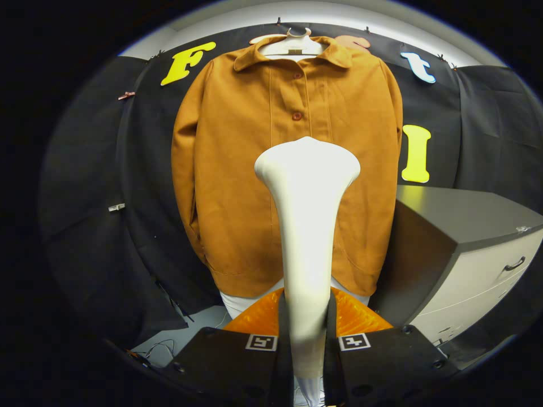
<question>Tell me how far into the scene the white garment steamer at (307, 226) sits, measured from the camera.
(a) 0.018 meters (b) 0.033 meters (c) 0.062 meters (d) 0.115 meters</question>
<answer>d</answer>
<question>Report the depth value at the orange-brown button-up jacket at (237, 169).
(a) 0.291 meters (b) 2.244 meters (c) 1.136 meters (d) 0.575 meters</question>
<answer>a</answer>
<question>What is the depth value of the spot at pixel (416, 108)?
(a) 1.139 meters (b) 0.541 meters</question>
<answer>b</answer>
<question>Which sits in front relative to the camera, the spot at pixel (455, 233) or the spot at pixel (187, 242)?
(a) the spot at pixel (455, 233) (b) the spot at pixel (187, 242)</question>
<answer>a</answer>
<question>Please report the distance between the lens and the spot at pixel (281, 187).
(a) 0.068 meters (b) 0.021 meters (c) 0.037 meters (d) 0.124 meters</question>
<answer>d</answer>
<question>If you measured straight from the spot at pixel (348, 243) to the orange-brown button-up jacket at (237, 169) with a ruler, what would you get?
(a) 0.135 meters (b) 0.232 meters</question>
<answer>b</answer>
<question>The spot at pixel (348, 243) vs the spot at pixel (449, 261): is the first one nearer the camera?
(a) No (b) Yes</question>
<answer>a</answer>
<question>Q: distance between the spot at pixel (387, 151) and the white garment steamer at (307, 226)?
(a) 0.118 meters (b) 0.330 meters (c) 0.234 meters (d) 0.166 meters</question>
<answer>c</answer>
